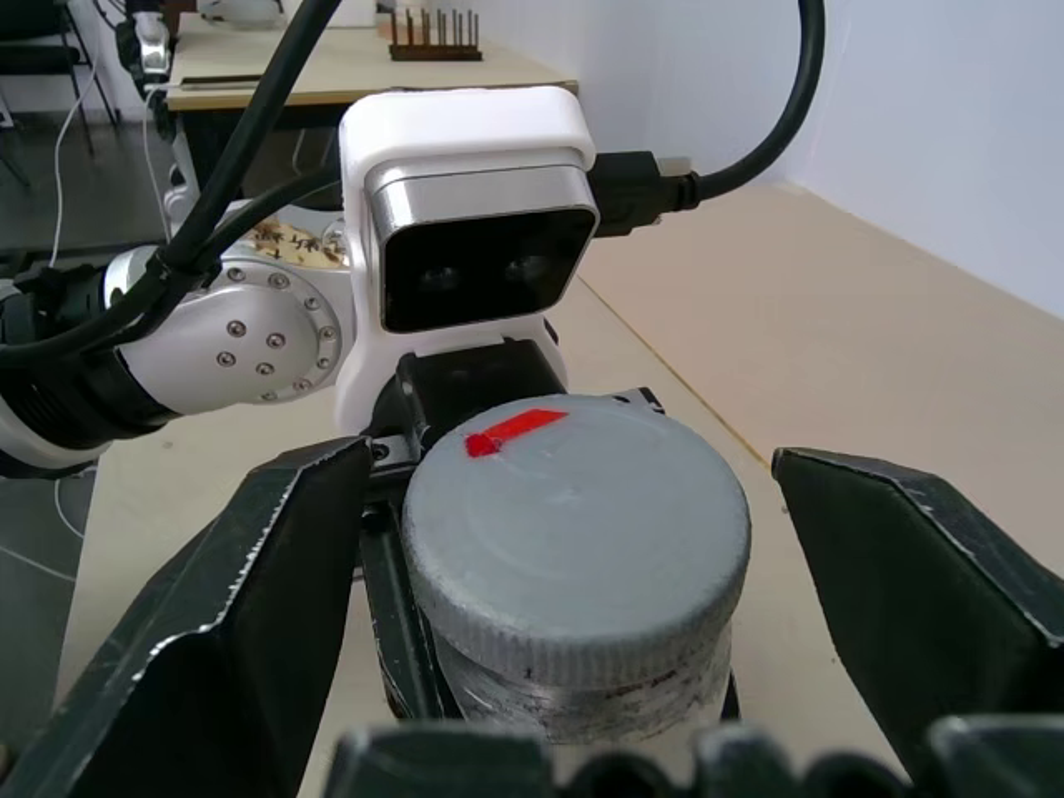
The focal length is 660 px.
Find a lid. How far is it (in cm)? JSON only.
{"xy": [577, 532], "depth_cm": 8.8}
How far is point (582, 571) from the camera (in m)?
0.08
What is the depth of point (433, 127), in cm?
11.8
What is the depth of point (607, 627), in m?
0.08
